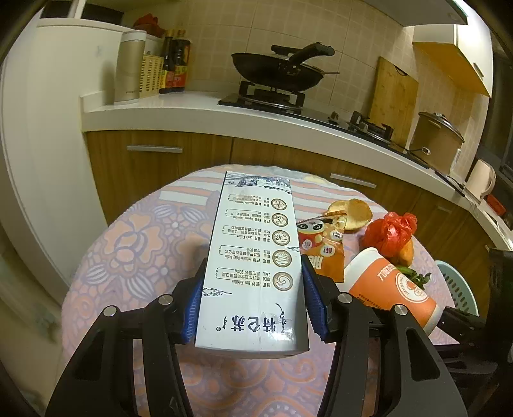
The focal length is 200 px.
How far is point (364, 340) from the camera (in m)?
0.051
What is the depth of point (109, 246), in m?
0.179
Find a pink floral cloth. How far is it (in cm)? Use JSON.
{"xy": [155, 245], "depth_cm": 20.0}
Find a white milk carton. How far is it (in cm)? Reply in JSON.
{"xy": [252, 307], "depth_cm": 8.6}
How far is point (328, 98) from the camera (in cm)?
80.8
